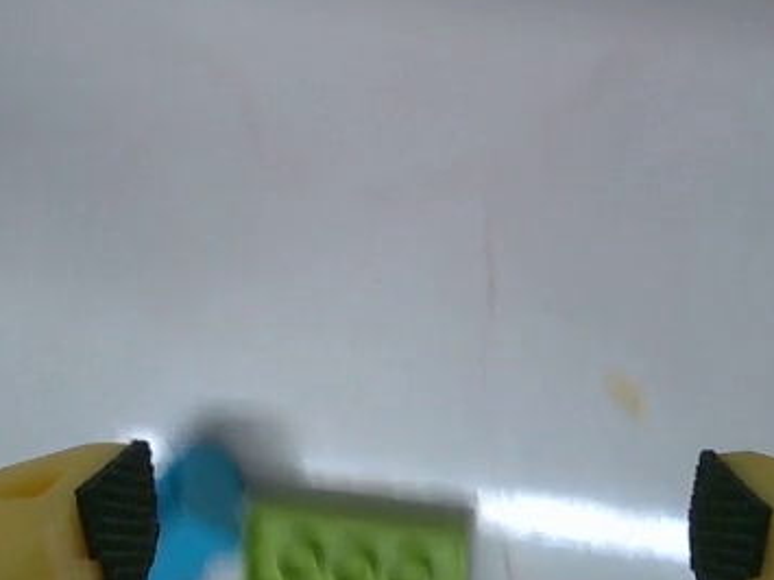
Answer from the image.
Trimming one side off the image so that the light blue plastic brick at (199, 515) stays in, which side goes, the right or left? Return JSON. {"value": "right"}
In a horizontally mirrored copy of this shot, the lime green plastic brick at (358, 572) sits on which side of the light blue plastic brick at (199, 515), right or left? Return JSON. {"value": "left"}
